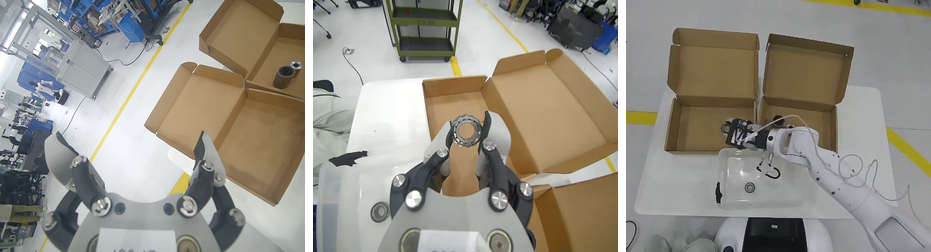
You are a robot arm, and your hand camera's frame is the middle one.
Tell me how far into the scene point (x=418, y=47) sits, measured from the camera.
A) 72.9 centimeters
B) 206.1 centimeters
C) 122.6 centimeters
C
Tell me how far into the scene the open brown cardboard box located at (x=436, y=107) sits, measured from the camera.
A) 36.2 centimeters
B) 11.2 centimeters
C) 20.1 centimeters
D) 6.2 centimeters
A
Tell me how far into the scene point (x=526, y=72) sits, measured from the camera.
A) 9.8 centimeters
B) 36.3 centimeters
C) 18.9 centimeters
B
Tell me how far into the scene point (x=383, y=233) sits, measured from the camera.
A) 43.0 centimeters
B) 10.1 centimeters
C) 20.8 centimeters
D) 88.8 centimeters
C
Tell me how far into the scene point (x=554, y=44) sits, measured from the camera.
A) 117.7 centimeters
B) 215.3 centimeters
B
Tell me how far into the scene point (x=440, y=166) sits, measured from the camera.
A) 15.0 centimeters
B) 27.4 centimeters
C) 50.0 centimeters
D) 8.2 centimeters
D
